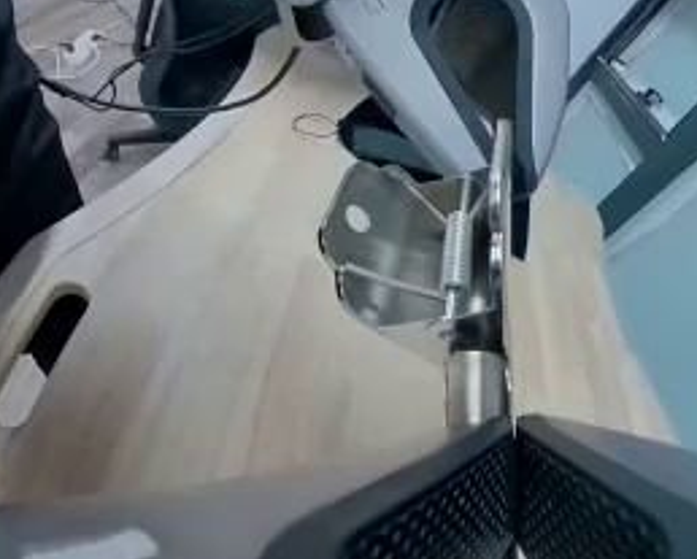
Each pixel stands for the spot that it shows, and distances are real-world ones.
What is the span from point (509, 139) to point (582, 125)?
175.7 cm

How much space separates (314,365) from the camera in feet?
1.251

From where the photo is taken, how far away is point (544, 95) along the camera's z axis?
13.4 centimetres

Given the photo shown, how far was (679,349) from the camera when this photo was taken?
0.783 m

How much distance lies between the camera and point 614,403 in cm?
46.7

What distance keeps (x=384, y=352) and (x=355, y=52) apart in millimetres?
315

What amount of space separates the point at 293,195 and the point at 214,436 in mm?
274

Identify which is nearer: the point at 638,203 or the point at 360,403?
the point at 360,403

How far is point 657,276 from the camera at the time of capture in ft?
2.999

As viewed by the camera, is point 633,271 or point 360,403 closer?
point 360,403

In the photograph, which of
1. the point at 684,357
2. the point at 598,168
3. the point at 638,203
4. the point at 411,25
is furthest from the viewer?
the point at 598,168

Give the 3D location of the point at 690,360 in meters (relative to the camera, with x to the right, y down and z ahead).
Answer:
(0.785, 0.230, 0.745)

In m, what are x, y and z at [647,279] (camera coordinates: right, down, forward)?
(0.827, 0.022, 0.949)

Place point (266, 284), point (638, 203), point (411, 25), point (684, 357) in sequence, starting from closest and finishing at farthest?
point (411, 25), point (266, 284), point (684, 357), point (638, 203)

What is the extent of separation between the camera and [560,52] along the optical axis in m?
0.131

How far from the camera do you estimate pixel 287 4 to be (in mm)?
143

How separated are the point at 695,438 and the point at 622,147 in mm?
1042

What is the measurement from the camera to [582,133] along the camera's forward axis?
4.834 feet

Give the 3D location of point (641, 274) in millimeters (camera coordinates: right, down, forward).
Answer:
(832, 5, 979)

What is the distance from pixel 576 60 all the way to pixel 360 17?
6.416 ft

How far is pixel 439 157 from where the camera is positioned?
144mm

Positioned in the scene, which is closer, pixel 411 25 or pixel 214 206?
pixel 411 25

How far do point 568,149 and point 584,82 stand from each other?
1.296 feet
